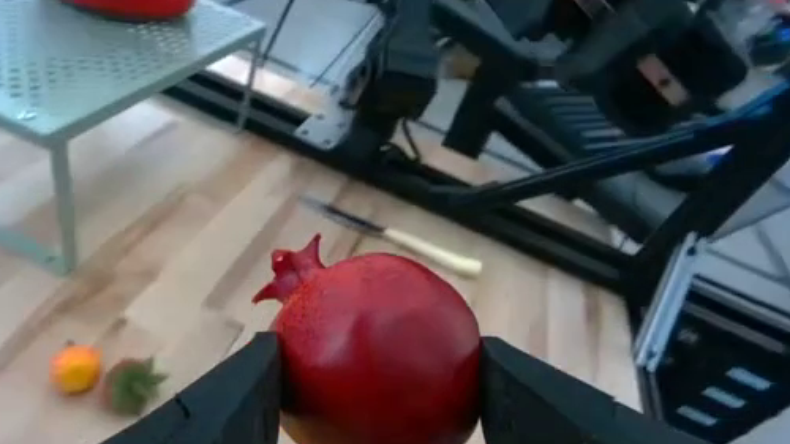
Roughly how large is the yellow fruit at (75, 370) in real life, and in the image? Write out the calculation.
Physical size ≈ 3.1 cm
Edges: (73, 393), (79, 346)
Apparent size = √((79 - 73)² + (393 - 346)²) = 47 px
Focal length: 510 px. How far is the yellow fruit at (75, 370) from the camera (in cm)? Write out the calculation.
Distance from the camera = focal length · physical size / apparent size = 510 · 3.1 / 47 = 33.6 cm
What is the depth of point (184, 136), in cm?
59.2
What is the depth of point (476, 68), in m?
0.811
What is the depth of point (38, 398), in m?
0.330
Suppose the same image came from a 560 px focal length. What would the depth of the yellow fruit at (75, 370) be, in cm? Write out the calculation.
Distance from the camera = focal length · physical size / apparent size = 560 · 3.1 / 47 = 36.9 cm
